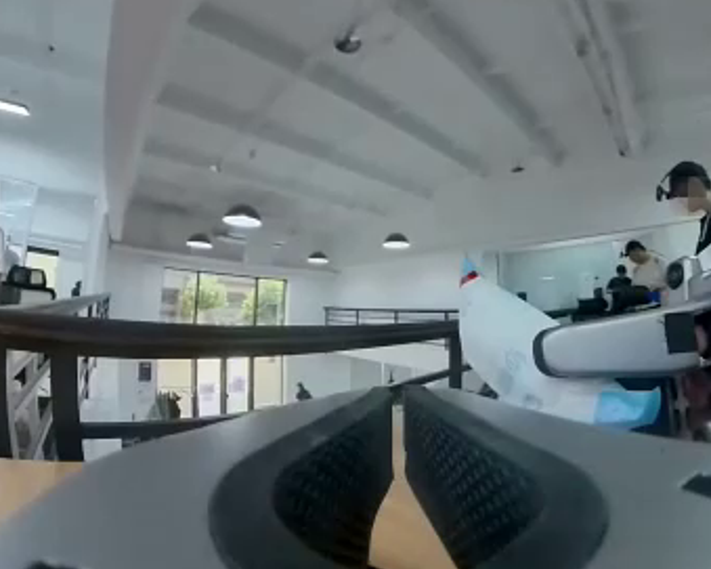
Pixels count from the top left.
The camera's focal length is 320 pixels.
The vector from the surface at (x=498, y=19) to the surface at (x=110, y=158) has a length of 4.04 m.
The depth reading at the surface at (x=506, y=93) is 3.36 m.
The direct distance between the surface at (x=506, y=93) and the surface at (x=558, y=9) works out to 1.68 m.
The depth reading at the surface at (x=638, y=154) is 3.77 m.
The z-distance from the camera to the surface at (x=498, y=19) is 2.22 m.
